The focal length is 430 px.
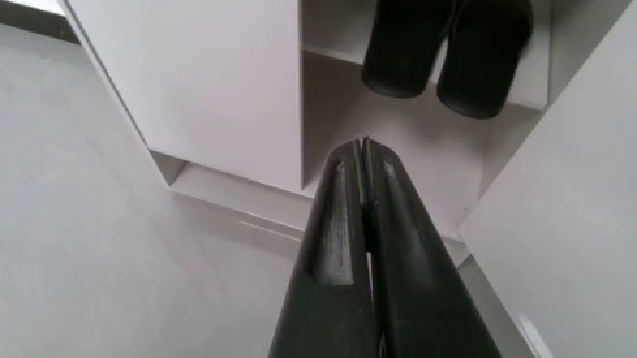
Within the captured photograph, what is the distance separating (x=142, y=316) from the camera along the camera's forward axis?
0.67 metres

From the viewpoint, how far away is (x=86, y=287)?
691 millimetres

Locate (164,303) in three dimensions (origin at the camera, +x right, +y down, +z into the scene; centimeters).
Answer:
(-24.0, 19.5, 67.3)

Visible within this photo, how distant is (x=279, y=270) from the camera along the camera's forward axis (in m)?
0.69

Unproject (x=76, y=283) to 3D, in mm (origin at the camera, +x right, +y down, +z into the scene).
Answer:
(-389, 167, 694)

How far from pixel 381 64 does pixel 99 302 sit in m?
0.57

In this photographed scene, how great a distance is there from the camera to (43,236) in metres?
0.74

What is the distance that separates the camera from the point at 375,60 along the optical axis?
435mm

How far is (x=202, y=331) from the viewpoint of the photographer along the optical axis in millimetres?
656

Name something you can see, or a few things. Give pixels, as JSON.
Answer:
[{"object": "black slippers", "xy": [482, 48]}]

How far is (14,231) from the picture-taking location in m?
0.75

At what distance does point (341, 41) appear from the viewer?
1.479 ft
